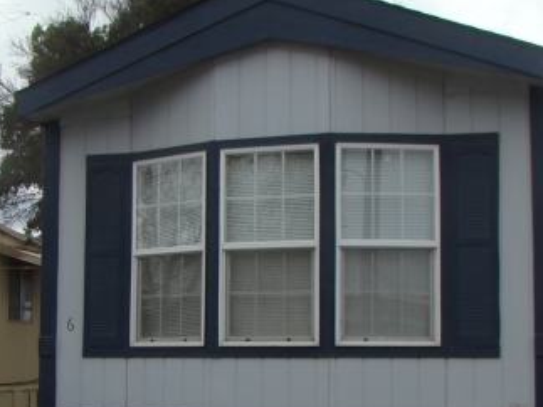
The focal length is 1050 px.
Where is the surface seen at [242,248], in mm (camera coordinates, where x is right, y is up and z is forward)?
(-220, -343, 8071)

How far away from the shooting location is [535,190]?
771cm

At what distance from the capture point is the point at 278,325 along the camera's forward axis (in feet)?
26.2

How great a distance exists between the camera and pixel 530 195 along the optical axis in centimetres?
772

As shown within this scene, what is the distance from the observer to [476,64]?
303 inches

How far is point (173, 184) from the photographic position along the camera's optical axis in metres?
8.55

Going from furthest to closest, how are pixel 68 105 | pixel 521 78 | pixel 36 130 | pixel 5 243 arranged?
pixel 36 130 → pixel 5 243 → pixel 68 105 → pixel 521 78

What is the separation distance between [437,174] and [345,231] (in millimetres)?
813

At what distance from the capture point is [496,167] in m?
7.79

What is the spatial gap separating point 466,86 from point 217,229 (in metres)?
2.19

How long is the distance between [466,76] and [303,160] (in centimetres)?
138

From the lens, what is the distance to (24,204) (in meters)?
27.0

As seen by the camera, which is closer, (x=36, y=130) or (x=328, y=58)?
(x=328, y=58)

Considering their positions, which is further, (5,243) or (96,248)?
(5,243)

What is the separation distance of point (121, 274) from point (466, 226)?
114 inches

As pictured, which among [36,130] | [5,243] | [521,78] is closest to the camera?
[521,78]

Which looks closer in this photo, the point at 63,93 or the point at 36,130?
the point at 63,93

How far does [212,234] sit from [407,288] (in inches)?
61.8

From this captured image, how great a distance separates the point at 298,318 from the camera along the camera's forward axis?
26.0 feet

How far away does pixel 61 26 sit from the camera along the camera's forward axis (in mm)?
25642

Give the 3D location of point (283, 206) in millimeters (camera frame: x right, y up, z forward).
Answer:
(90, -20, 8052)

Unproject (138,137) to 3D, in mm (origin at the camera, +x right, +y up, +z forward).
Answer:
(-1115, 556, 8834)

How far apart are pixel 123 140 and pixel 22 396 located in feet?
31.0
